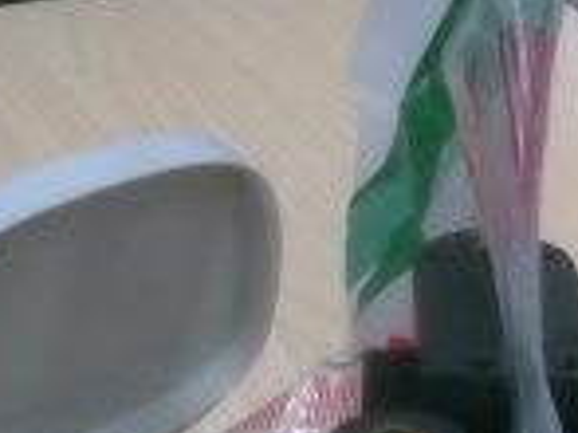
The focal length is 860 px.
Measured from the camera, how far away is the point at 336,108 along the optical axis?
1.597 feet

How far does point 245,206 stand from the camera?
0.580ft

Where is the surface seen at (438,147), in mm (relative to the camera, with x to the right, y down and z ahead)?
(24, -11, 133)

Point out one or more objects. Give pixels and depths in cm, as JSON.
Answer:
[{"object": "lid", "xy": [96, 301], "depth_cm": 17.2}]

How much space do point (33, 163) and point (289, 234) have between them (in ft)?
0.413

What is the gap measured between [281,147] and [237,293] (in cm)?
26.5

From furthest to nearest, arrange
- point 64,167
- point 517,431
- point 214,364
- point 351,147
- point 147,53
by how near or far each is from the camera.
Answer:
point 147,53 → point 351,147 → point 214,364 → point 64,167 → point 517,431

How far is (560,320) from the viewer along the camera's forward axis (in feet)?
0.284

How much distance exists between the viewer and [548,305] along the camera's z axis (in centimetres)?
9.0

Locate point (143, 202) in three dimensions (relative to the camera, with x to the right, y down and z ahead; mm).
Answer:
(-26, -2, 160)

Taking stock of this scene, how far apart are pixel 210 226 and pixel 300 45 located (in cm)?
37.0

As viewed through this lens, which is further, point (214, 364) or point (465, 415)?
point (214, 364)

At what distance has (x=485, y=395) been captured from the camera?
0.256ft

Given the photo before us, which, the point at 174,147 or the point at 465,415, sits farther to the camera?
the point at 174,147

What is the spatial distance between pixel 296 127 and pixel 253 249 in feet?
0.945

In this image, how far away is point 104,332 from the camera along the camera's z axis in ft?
0.589

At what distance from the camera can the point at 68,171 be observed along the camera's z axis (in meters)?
0.152

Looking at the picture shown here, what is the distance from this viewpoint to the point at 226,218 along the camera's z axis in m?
0.177
